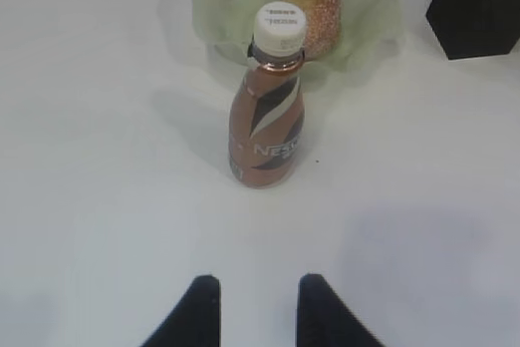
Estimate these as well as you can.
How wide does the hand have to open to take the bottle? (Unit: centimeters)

4.5

